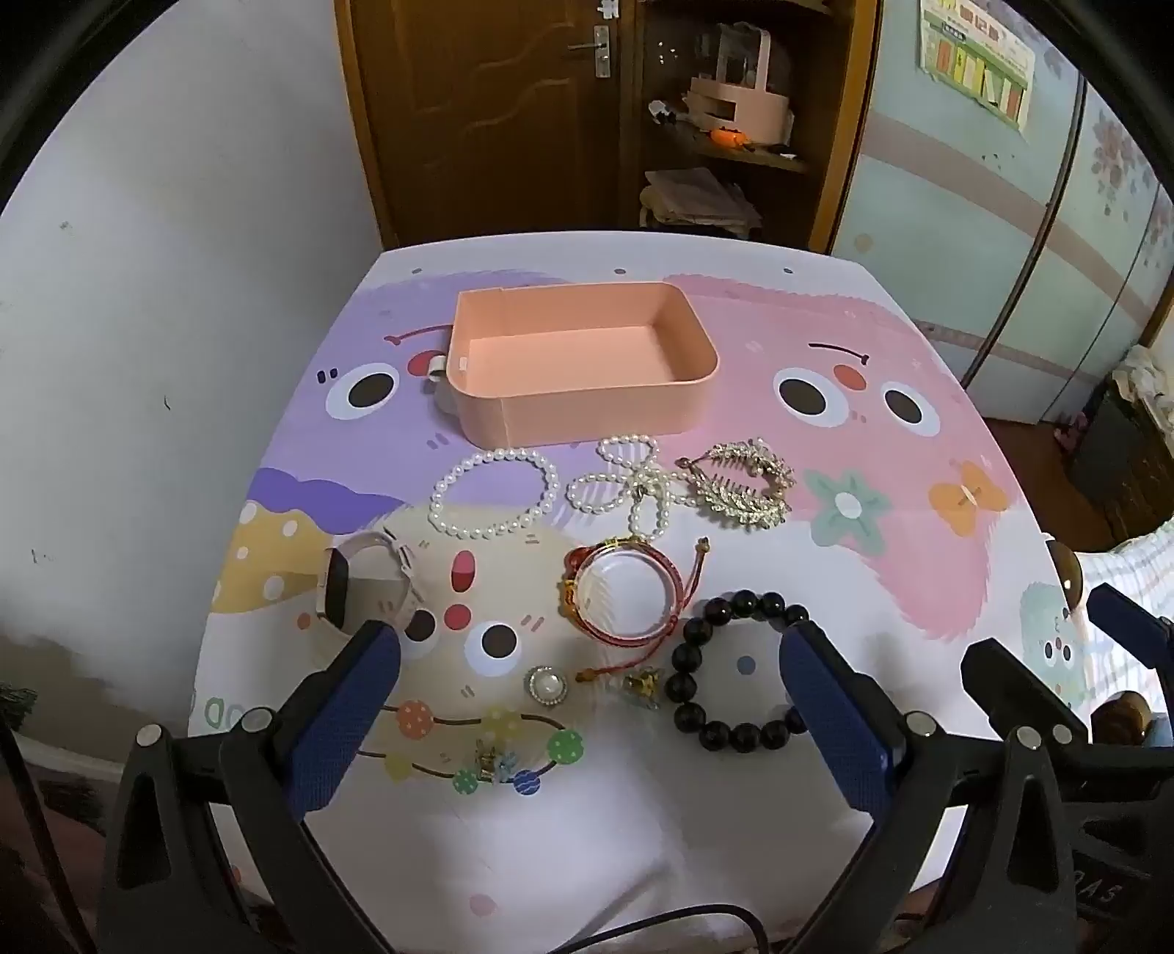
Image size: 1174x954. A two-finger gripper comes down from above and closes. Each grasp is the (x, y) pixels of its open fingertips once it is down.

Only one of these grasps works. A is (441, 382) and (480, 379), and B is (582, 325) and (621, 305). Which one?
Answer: A

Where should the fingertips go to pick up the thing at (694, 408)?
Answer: [[441, 382], [479, 379]]

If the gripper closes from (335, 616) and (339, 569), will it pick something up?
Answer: No

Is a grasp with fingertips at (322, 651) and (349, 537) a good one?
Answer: Yes

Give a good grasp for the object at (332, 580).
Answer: [[336, 652], [340, 539]]

